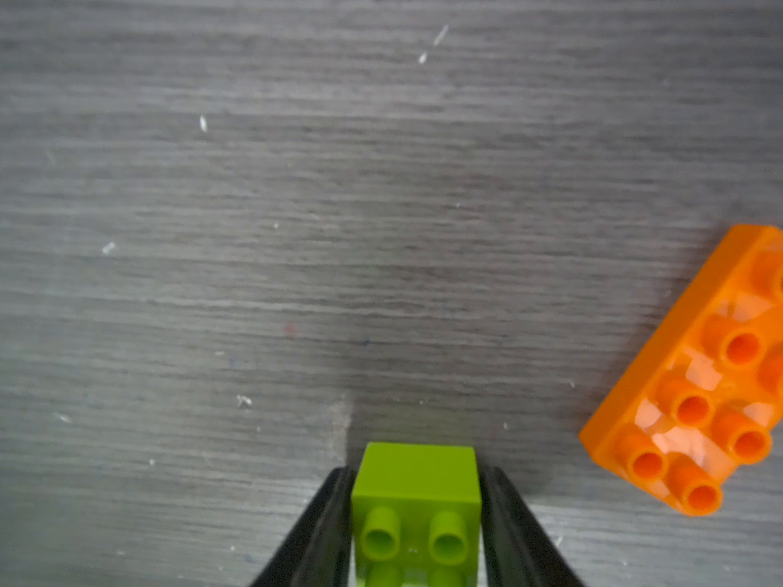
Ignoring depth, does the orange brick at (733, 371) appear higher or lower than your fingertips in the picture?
higher
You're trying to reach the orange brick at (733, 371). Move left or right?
right
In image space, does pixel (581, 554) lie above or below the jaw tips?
below
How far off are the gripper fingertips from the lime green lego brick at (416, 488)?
1.6 cm
